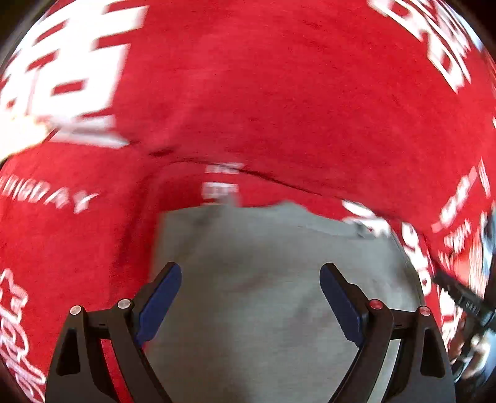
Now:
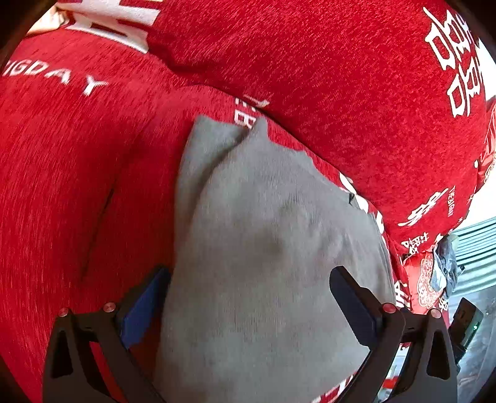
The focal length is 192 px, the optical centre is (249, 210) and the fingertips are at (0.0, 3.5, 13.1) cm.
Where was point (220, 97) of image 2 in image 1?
[196, 171]
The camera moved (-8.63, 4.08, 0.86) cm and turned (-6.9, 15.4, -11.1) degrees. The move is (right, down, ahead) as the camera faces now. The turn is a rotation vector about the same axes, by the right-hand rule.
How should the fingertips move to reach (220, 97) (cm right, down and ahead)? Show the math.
In image 1: (196, 171)
Lens distortion: large, but it mostly cancels out here
Without the rotation = (196, 171) rotated by (6.9, -15.4, 11.1) degrees = (144, 123)
Parallax in x = 144 − 220 = -76 px
Pixels from centre = 144 − 249 = -105 px
Depth = (focal length × move right − pixels from centre × move ahead) ÷ parallax = (192 × (-8.63) − (-105) × 0.86) ÷ (-76) = (-1656.96 − (-90.3)) ÷ (-76) = -1566.66 ÷ (-76) = 20.6 cm
Right of the camera ≈ -3.6 cm
Down from the camera ≈ -13.9 cm
From the fingertips = (right, down, depth) − fingertips = (-3.6, -13.9, 20.6) − (0.0, 3.5, 13.1) = (-3.6, -17.4, 7.5) cm
If I closed now, would that point be between the fingertips? no
